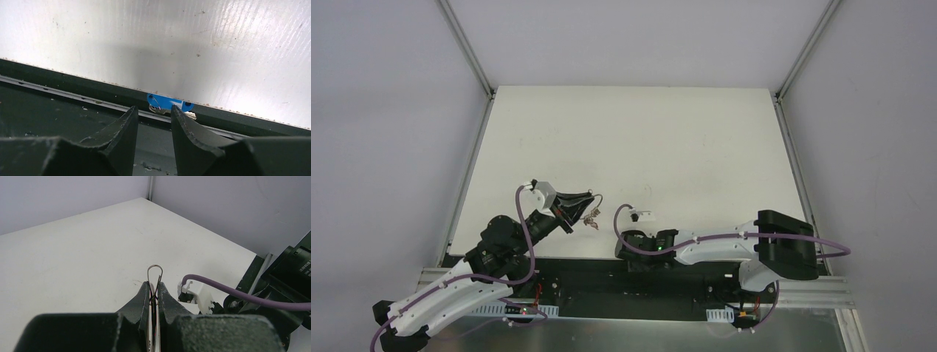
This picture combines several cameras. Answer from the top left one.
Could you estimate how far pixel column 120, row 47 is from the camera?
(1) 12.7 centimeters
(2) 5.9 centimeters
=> (1) 12.7 centimeters
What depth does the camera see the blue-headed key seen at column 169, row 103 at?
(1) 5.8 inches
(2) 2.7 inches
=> (1) 5.8 inches
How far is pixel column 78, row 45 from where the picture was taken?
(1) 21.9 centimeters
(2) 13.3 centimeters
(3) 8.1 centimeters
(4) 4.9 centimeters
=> (2) 13.3 centimeters
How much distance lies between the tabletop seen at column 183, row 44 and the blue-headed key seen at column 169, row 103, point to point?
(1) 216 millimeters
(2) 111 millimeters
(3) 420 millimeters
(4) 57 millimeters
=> (4) 57 millimeters
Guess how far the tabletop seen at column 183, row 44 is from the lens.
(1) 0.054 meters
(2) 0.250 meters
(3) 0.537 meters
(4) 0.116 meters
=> (4) 0.116 meters
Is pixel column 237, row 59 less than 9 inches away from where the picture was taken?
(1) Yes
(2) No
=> (1) Yes
